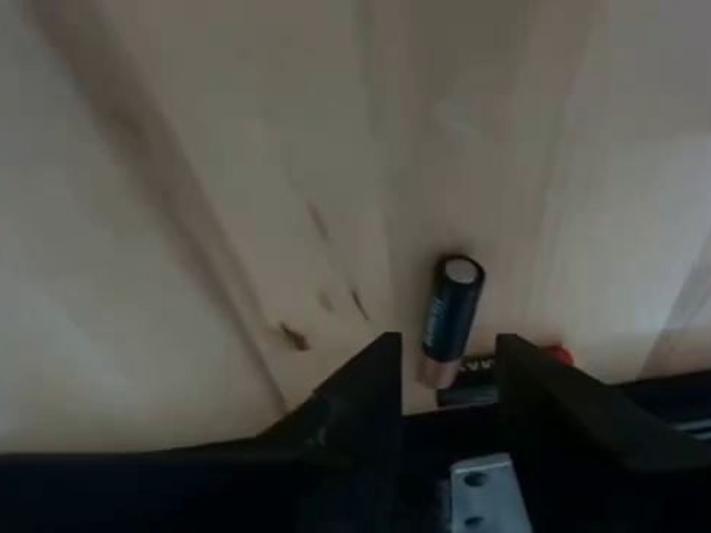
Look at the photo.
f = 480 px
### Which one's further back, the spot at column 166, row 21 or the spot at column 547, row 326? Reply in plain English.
It would be the spot at column 547, row 326.

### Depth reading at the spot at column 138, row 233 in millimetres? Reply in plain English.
That's 119 mm.

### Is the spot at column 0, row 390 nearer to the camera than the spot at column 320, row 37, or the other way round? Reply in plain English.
The spot at column 320, row 37, by the look of it.

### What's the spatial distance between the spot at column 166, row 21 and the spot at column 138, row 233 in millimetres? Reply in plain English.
Looks like 51 mm.

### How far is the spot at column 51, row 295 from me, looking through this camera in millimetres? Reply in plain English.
It's about 133 mm away.

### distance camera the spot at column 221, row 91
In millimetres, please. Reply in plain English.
Close to 96 mm.

